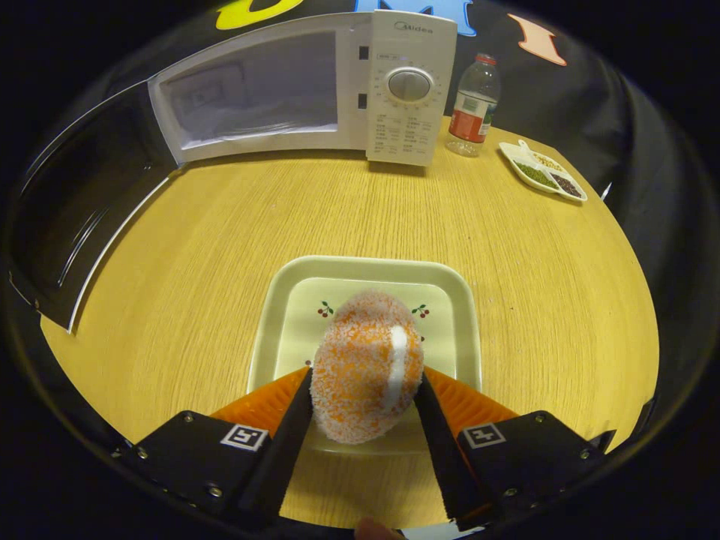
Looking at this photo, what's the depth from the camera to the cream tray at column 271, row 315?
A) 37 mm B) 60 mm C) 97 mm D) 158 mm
D
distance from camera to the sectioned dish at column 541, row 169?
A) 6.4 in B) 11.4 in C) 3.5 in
B
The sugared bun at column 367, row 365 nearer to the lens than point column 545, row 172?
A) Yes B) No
A
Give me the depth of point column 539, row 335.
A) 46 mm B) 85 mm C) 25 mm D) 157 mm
D
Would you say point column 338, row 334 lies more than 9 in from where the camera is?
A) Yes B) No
B
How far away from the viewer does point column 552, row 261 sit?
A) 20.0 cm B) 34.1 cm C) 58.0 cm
A
